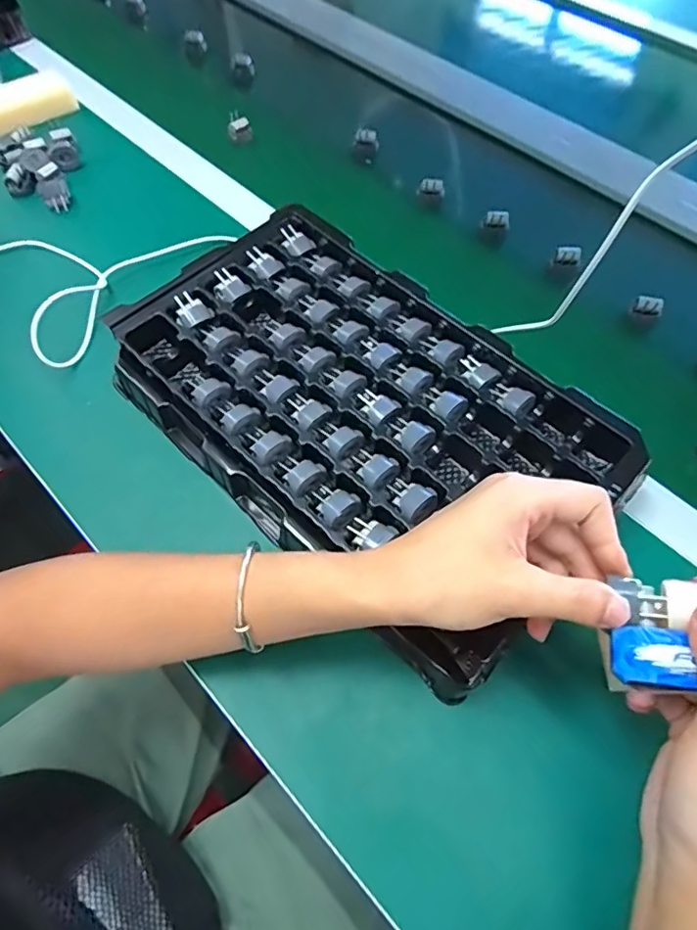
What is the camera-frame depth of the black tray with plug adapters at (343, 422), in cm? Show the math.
Edges: (110, 311), (491, 673)
True size across the line of sight ≈ 39.2 cm
Size in the image = √((491 − 110)² + (673 − 311)²) = 526 px
Focal length ≈ 550 px
Distance = focal length × true size ÷ size in the image = 550 × 39.2 ÷ 526 = 41.0 cm
